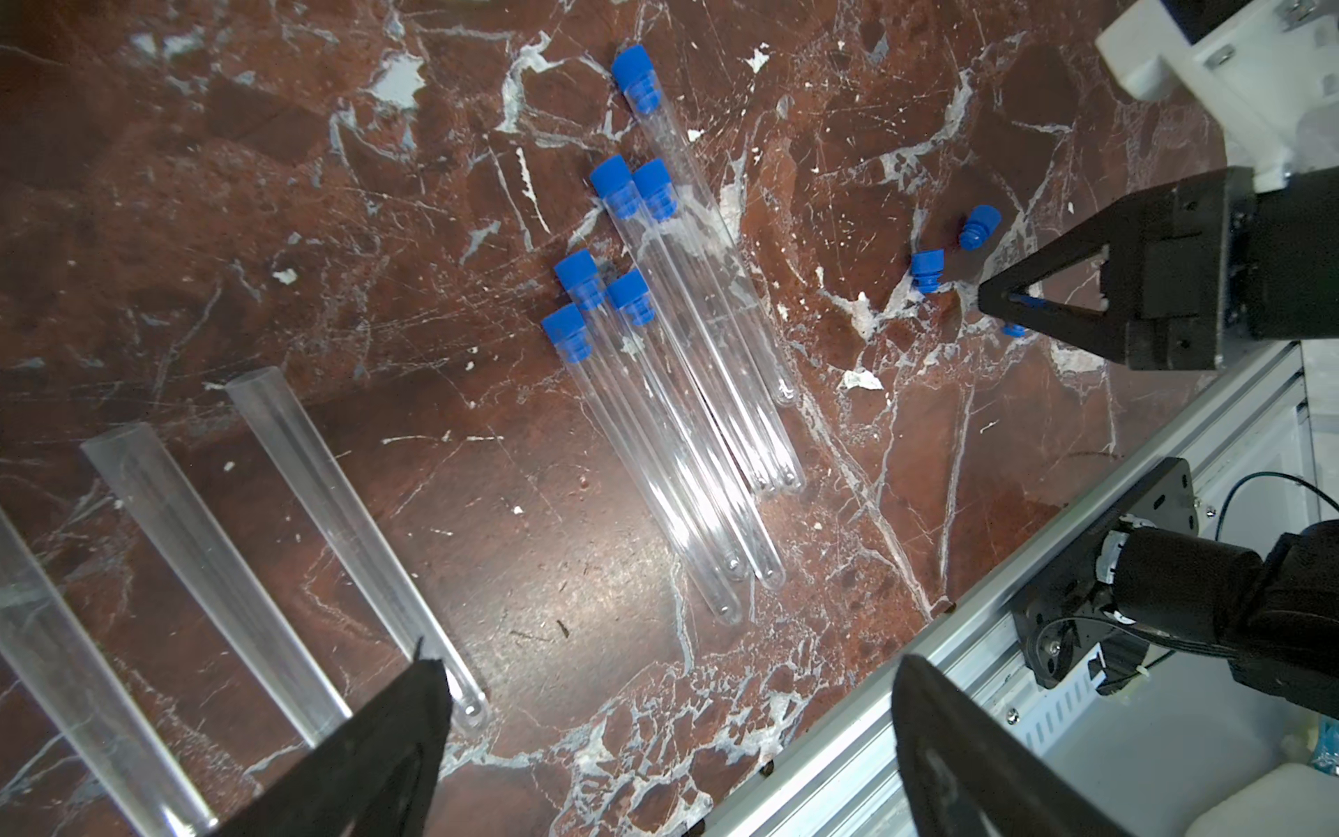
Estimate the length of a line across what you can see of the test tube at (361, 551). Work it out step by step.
True size ~ 15.4 cm
Edges: (248, 373), (474, 729)
Size in the image = sqrt((474 - 248)**2 + (729 - 373)**2) = 422 px
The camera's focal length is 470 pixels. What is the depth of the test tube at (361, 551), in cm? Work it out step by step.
Distance from the camera = focal length * true size / size in the image = 470 * 15.4 / 422 = 17.2 cm
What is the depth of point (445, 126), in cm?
17.9
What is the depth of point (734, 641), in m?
0.239
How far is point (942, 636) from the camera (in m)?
0.293
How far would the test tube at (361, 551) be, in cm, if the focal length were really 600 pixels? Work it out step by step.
Distance from the camera = focal length * true size / size in the image = 600 * 15.4 / 422 = 21.9 cm
